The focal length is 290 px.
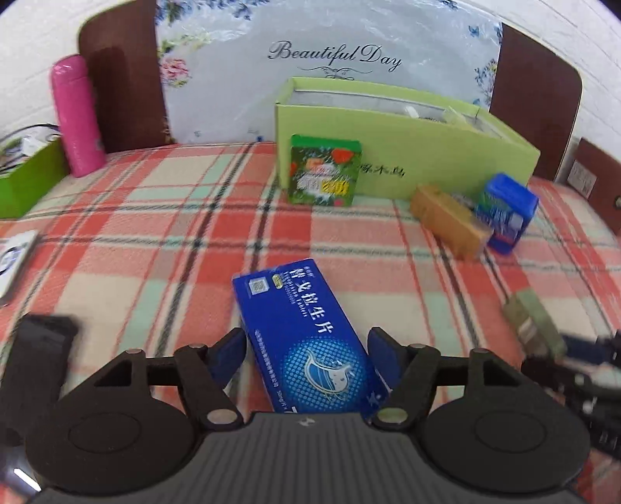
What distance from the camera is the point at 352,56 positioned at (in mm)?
301

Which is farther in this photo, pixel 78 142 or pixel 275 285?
pixel 78 142

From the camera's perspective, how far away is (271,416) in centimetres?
6.0

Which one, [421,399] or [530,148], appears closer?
[421,399]

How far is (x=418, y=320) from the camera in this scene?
0.593ft

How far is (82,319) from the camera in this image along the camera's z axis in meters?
0.163

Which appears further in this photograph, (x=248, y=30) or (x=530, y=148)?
(x=248, y=30)

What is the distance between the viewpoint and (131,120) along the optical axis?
354mm

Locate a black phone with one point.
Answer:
(39,364)

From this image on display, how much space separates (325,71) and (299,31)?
0.215ft

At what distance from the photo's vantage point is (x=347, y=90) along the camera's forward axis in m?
0.332

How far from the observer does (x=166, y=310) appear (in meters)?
0.179

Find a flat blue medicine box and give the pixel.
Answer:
(307,337)

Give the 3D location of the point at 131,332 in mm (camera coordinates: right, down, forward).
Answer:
(-117, 47, 164)

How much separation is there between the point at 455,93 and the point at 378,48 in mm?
128

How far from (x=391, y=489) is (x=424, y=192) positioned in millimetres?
246

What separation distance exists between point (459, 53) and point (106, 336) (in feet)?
1.642

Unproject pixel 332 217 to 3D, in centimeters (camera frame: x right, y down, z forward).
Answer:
(2.3, -4.0, 25.3)

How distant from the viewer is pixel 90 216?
0.246 meters
